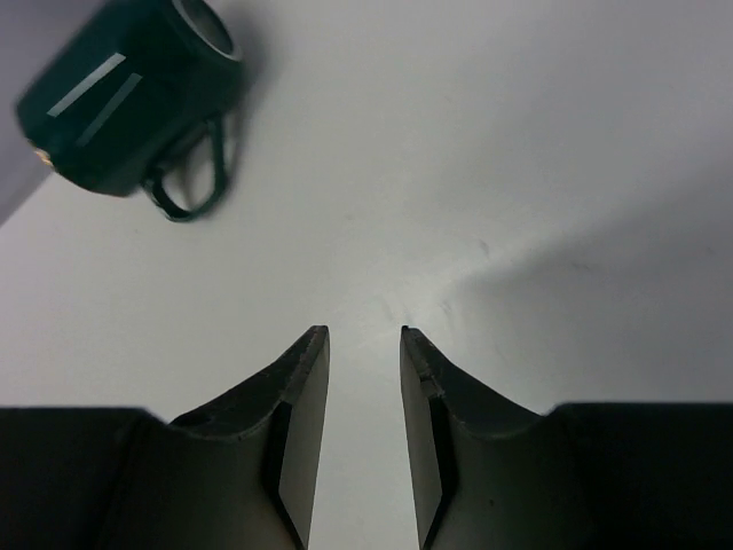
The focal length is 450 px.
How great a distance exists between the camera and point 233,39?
284 mm

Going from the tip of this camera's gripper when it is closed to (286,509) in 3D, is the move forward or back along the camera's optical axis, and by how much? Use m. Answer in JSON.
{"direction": "back", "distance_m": 0.076}

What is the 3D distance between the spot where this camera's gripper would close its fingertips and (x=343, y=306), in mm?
109

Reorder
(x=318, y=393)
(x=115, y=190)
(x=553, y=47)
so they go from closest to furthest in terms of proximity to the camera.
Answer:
(x=318, y=393) < (x=553, y=47) < (x=115, y=190)

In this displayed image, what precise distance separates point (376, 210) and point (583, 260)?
0.345ft

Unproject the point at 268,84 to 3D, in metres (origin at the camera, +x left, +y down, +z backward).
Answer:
(0.057, -0.115, -0.273)

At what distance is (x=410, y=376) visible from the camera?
0.320 feet

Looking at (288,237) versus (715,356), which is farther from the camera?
(288,237)

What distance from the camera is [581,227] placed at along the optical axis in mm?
199

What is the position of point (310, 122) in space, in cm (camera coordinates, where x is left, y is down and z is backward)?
(3.0, -8.7, -26.1)

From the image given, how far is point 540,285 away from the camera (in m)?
0.208

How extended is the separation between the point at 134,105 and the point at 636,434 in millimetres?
269

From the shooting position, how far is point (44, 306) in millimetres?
399

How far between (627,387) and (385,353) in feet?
0.379

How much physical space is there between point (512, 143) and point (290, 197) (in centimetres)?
12.9

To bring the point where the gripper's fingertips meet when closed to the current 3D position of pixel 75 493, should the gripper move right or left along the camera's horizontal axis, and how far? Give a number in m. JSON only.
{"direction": "left", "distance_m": 0.020}

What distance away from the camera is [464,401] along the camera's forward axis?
82 mm

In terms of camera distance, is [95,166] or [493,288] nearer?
[493,288]

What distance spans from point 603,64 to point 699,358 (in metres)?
0.129

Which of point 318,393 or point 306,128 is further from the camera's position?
point 306,128

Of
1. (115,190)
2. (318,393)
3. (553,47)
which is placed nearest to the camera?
(318,393)

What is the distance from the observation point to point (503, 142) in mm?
213

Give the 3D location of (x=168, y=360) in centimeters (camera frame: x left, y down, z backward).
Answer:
(14.1, 6.3, -32.7)

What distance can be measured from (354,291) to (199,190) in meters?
0.134

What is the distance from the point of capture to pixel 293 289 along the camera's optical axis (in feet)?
0.895

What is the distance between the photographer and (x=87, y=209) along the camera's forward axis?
36.3 centimetres

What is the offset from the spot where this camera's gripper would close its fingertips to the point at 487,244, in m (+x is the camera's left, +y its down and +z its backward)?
(-0.060, -0.035, -0.069)
